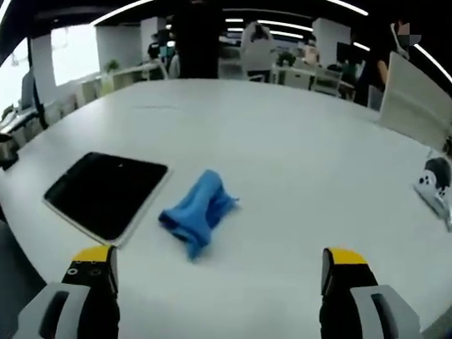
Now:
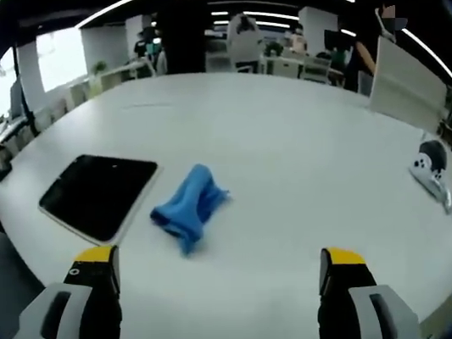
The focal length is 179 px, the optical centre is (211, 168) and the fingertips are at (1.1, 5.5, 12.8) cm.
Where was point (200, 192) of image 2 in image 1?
[209, 197]
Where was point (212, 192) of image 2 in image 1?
[222, 199]
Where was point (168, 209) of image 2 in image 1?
[177, 213]
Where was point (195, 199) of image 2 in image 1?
[205, 205]
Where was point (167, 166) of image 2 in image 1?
[177, 169]
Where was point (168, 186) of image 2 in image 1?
[177, 189]
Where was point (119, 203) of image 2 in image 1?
[127, 203]
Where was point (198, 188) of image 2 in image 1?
[208, 194]
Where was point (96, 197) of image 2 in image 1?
[102, 195]
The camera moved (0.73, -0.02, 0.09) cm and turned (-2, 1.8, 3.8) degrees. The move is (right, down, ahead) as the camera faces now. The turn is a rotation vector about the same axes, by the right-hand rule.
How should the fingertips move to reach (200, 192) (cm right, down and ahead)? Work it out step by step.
In image 1: (209, 197)
Lens distortion: small
Without the rotation = (209, 197) rotated by (2, -1.8, -3.8) degrees = (205, 191)
Disparity in x = 205 - 200 = 5 px, too small to triangulate
Estimated depth ≈ 21.1 cm
Right of the camera = (x - centre x) × depth / focal length = (200 - 211) × 21.1 / 179 = -1.3 cm
Down from the camera = (y - centre y) × depth / focal length = (192 - 168) × 21.1 / 179 = 2.8 cm
Offset = (right, down, depth) - fingertips = (-1.3, 2.8, 21.1) - (1.1, 5.5, 12.8) = (-2.4, -2.7, 8.3) cm
Would closing now pinch that exact spot? no
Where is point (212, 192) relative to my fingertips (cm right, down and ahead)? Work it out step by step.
In image 1: (222, 199)
Lens distortion: small
Without the rotation = (222, 199) rotated by (2, -1.8, -3.8) degrees = (218, 192)
Disparity in x = 218 - 212 = 6 px, too small to triangulate
Estimated depth ≈ 22.2 cm
Right of the camera = (x - centre x) × depth / focal length = (212 - 211) × 22.2 / 179 = 0.1 cm
Down from the camera = (y - centre y) × depth / focal length = (192 - 168) × 22.2 / 179 = 3.0 cm
Offset = (right, down, depth) - fingertips = (0.1, 3.0, 22.2) - (1.1, 5.5, 12.8) = (-1.0, -2.5, 9.4) cm
Would closing now pinch that exact spot? no
